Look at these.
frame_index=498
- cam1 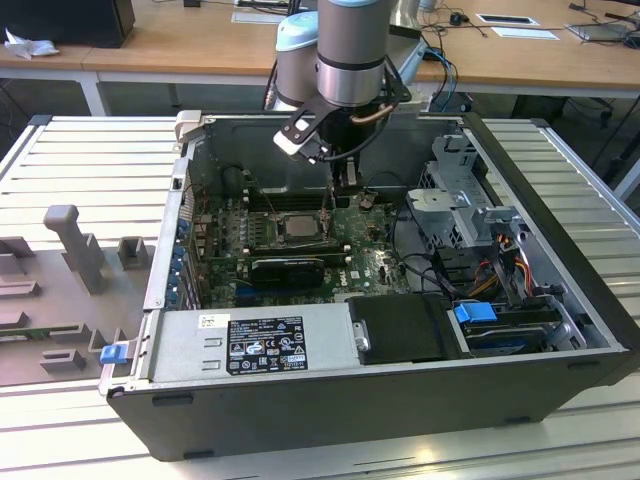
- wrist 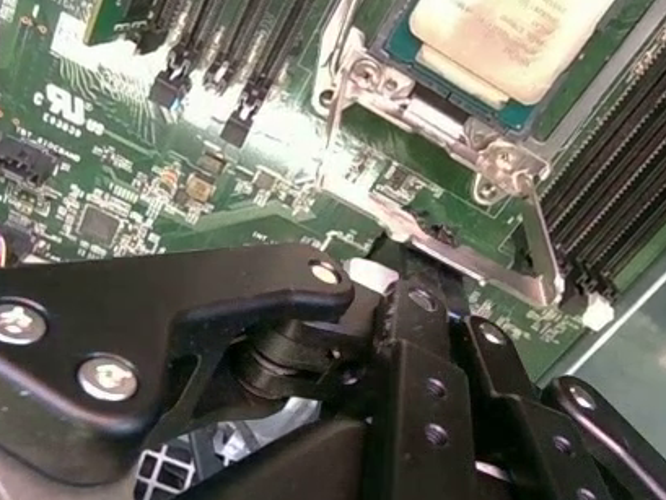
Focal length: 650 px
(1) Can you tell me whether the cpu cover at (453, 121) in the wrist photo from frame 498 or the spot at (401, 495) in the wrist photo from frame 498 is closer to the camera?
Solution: The spot at (401, 495) in the wrist photo from frame 498
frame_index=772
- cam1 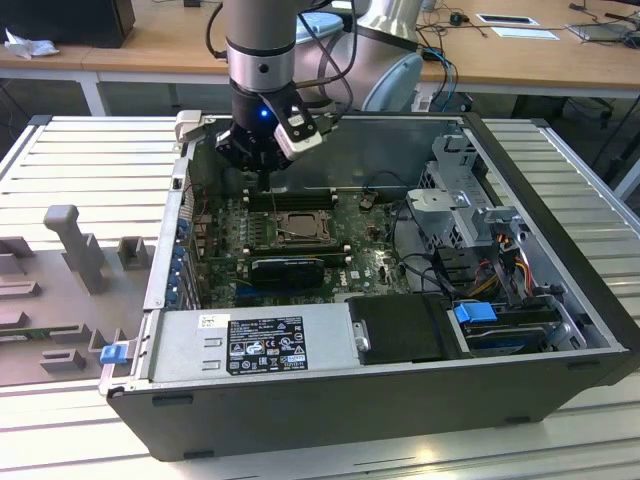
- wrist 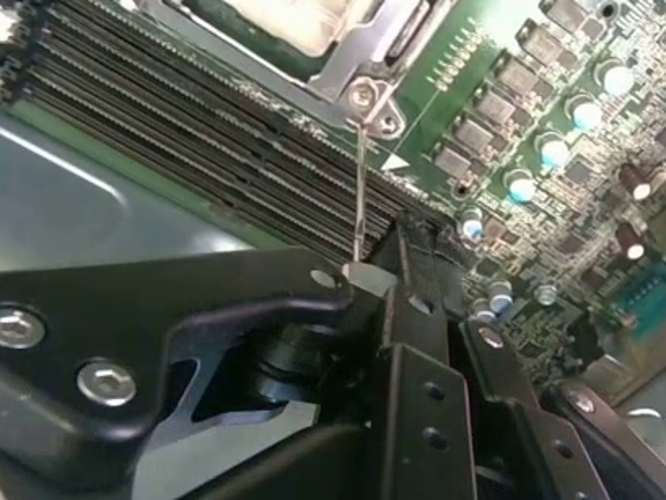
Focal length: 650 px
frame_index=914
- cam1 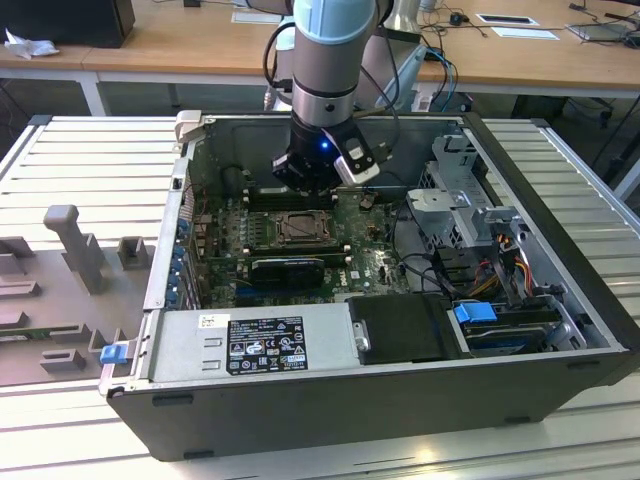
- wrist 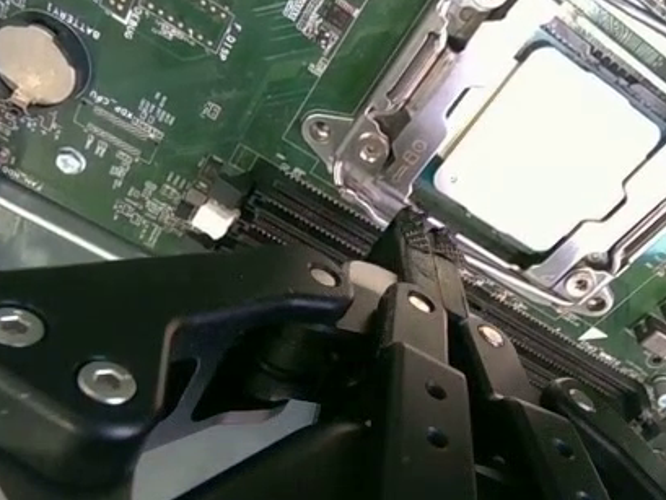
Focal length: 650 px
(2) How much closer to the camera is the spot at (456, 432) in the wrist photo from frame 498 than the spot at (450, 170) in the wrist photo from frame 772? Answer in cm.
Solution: 11.5 cm
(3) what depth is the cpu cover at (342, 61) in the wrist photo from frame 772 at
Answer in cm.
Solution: 18.5 cm
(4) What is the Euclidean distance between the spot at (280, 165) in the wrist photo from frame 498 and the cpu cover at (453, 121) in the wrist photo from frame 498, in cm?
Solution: 5.3 cm
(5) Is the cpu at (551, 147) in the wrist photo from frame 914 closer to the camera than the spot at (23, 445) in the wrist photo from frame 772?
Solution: No
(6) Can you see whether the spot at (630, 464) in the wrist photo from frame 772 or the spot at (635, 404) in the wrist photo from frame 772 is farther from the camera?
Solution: The spot at (635, 404) in the wrist photo from frame 772
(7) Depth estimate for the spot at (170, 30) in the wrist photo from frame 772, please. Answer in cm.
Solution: 18.9 cm
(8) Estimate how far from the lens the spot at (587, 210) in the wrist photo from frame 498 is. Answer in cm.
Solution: 19.8 cm
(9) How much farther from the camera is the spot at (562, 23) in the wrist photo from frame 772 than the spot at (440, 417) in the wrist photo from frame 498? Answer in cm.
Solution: 8.9 cm
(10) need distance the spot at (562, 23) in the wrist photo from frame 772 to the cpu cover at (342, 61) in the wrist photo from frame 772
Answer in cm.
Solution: 6.0 cm
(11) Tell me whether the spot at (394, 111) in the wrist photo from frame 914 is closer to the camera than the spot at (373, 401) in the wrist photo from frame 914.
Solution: No
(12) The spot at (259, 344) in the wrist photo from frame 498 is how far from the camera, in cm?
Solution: 10.8 cm
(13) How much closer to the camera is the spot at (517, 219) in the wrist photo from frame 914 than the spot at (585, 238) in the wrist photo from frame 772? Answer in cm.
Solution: 4.9 cm
